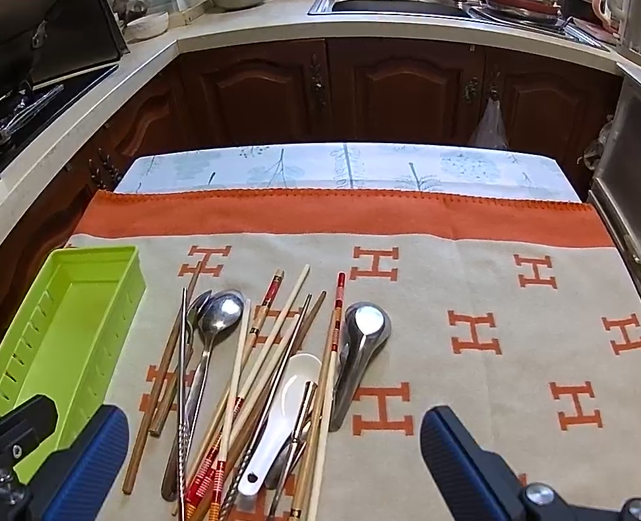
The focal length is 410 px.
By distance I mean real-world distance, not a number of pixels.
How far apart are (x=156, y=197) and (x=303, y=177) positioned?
0.194 m

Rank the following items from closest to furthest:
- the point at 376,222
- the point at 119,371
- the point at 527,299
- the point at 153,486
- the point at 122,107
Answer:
1. the point at 153,486
2. the point at 119,371
3. the point at 527,299
4. the point at 376,222
5. the point at 122,107

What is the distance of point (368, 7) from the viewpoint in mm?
942

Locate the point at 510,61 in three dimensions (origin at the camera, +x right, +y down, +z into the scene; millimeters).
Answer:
(454, -471, 788)

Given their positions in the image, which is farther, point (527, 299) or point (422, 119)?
point (422, 119)

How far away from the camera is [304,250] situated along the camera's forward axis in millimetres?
416

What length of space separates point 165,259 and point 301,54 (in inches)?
25.41

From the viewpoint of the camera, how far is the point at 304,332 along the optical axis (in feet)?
1.127

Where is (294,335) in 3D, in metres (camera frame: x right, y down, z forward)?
(-0.022, 0.063, 0.334)

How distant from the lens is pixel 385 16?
2.619ft

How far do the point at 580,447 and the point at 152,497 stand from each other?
0.340 metres

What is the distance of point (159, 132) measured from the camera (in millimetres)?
810

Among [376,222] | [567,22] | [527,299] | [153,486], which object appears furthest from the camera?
[567,22]

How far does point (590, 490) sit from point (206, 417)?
317 millimetres

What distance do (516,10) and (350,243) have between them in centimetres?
93.7

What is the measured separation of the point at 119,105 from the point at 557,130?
1010mm

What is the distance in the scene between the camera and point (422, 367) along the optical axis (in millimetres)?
315

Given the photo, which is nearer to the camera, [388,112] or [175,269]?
[175,269]

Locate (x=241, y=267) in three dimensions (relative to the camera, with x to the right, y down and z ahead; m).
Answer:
(-0.080, 0.007, 0.402)

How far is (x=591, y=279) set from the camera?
37.2 centimetres

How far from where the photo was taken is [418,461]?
260 millimetres

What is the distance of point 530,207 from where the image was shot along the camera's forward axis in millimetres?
455
